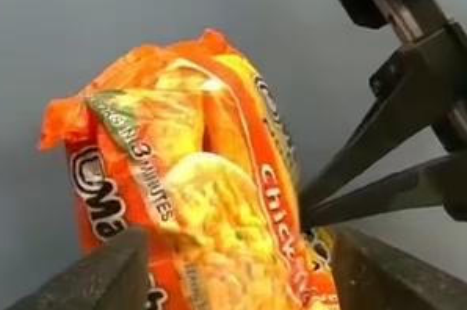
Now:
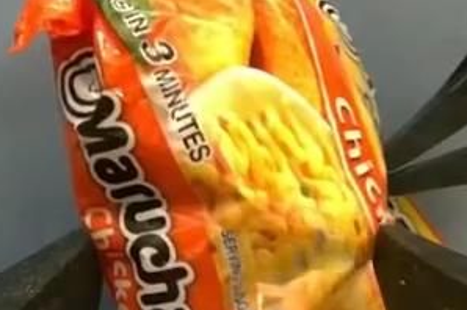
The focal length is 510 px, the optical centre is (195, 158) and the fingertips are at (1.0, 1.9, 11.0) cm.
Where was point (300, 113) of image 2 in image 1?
[238, 180]
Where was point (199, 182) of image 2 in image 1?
[167, 234]
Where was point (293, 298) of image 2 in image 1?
out of view
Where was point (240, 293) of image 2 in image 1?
[201, 309]
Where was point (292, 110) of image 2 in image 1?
[233, 178]
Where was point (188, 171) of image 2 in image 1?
[160, 227]
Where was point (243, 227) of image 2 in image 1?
[199, 263]
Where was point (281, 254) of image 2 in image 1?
[226, 280]
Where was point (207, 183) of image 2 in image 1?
[173, 235]
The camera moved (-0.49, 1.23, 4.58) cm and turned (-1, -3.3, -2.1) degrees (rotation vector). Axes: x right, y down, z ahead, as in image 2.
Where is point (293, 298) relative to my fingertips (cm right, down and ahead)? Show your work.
Match in image 1: out of view, so can't triangulate
Estimated depth ≈ 10.0 cm
Right of the camera = (x - centre x) * depth / focal length = (293 - 195) * 10.0 / 510 = 1.9 cm
Down from the camera = (y - centre y) * depth / focal length = (298 - 158) * 10.0 / 510 = 2.7 cm
Offset = (right, down, depth) - fingertips = (1.9, 2.7, 10.0) - (1.0, 1.9, 11.0) = (0.9, 0.8, -1.0) cm
Is that point where the fingertips would close? yes
